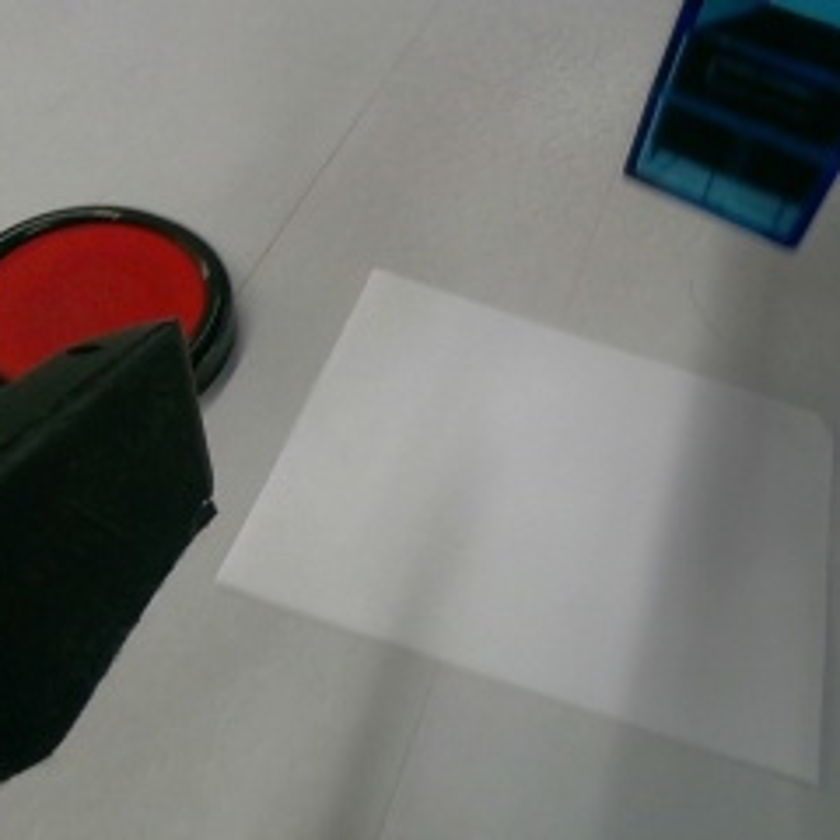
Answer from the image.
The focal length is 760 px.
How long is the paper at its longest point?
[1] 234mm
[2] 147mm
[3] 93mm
[2] 147mm
